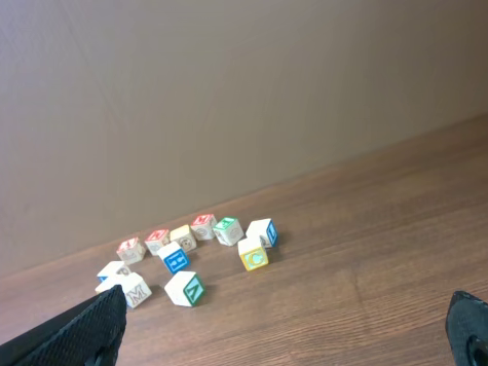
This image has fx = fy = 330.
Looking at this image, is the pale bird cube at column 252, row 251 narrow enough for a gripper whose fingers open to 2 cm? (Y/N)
N

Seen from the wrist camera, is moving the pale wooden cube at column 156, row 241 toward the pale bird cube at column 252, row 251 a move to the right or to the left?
right

